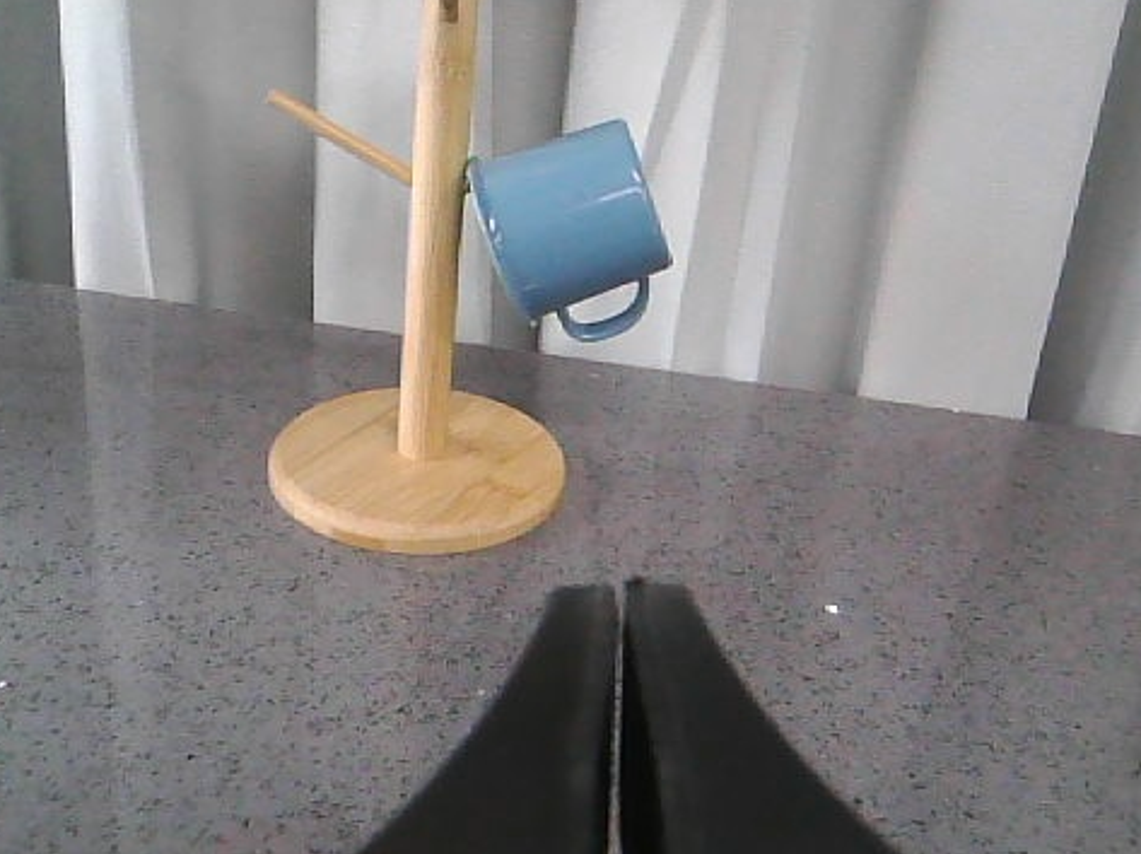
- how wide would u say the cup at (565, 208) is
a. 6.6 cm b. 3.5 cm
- a
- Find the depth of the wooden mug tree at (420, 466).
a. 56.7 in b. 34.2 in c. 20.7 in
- c
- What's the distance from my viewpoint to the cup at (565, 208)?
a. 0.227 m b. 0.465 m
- b
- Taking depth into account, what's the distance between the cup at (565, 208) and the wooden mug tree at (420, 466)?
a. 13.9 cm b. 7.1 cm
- a
